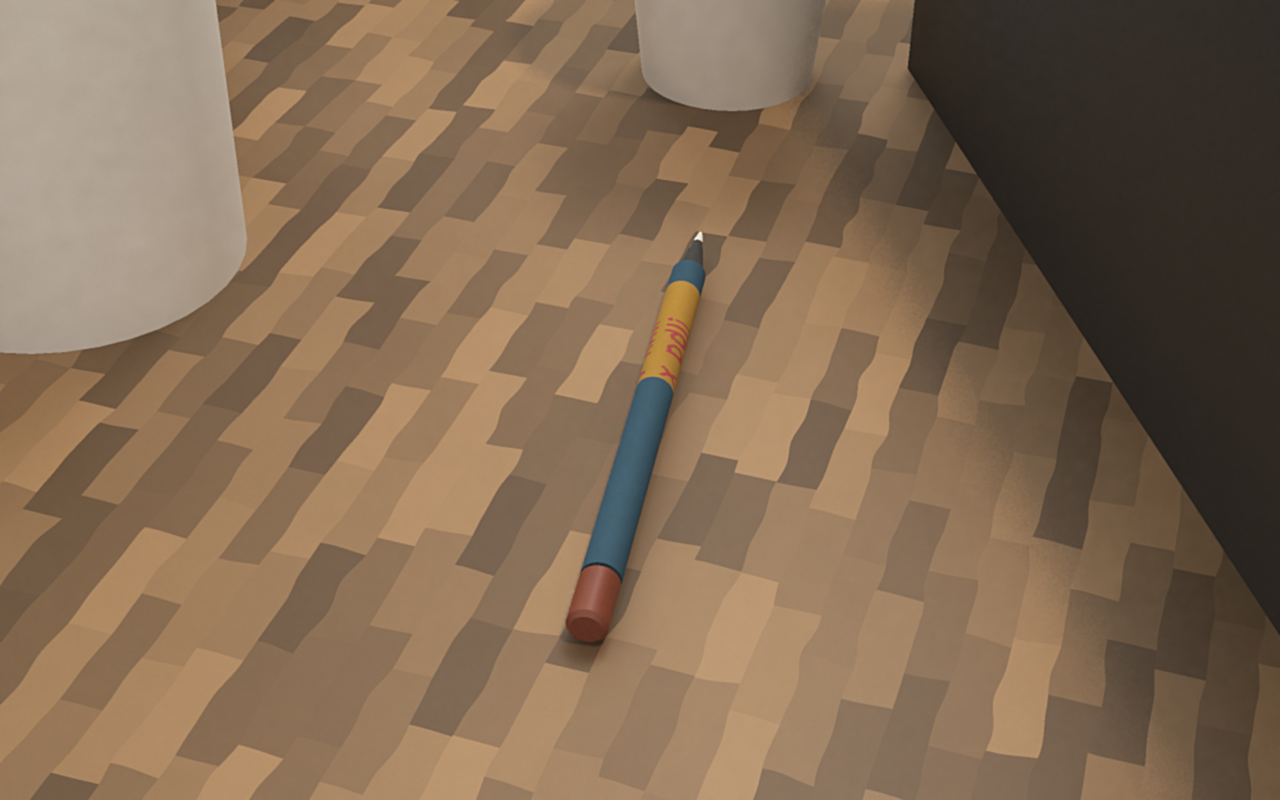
Operator: which of the surface at 743,9 and the pen located at 636,453 does the camera see from farther away
1) the pen located at 636,453
2) the surface at 743,9
Robot: 2
Operator: is the surface at 654,457 further away than 20 cm from cam
1) No
2) Yes
Robot: 2
Operator: the surface at 60,313 further from lens than the surface at 774,45
1) No
2) Yes
Robot: 1
Operator: How much farther than the surface at 1278,777 is the surface at 400,7 from the camera?
1) 14 cm
2) 25 cm
Robot: 2
Operator: In the actual world, the pen located at 636,453 is how far from the surface at 400,7?
1) 13 cm
2) 25 cm
Robot: 2
Operator: At what distance from the camera does the surface at 835,0 appear?
1) 8 cm
2) 16 cm
3) 59 cm
4) 31 cm
Robot: 3
